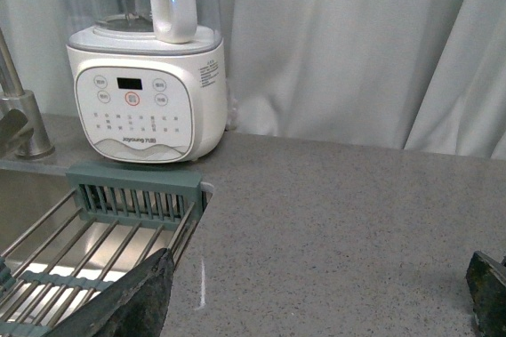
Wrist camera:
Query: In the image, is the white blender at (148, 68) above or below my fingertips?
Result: In the image, the white blender at (148, 68) is above the fingertips.
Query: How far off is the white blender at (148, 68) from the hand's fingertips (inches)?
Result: Something like 16.5 inches.
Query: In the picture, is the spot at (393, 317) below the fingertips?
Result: Yes.
